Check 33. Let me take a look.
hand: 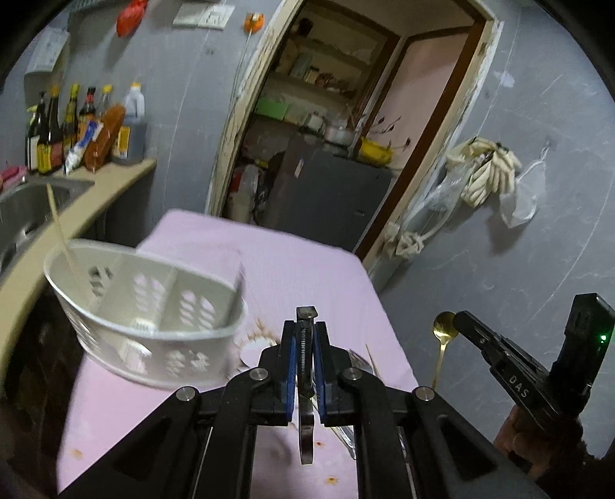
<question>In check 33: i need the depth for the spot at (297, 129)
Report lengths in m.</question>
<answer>1.712 meters</answer>
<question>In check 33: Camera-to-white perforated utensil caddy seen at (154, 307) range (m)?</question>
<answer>0.217 meters</answer>
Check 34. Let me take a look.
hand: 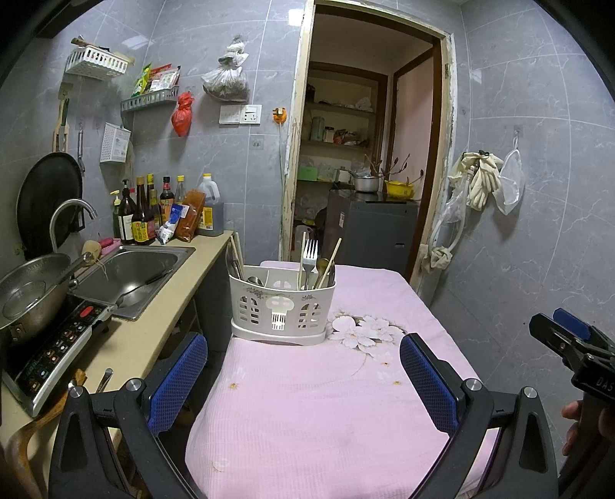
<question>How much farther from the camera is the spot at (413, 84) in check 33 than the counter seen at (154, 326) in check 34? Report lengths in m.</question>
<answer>0.678 meters</answer>
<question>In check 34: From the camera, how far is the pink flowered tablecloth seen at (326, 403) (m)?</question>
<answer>0.318 meters</answer>
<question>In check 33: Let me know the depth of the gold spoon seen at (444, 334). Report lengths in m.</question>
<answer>0.198 meters</answer>
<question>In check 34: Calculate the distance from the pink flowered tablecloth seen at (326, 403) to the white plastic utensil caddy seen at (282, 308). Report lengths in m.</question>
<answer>0.174 meters</answer>
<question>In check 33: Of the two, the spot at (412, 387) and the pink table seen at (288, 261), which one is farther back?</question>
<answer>The pink table seen at (288, 261)</answer>
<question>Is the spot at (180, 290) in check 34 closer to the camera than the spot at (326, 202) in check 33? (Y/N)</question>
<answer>Y</answer>
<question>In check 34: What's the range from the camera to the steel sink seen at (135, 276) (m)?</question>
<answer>0.746 meters</answer>
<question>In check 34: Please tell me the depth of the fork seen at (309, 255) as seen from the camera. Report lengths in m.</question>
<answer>0.438 meters</answer>
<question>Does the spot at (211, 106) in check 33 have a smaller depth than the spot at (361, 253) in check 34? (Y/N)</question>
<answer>Y</answer>
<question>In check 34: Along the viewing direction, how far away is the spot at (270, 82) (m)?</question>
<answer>0.738 meters</answer>
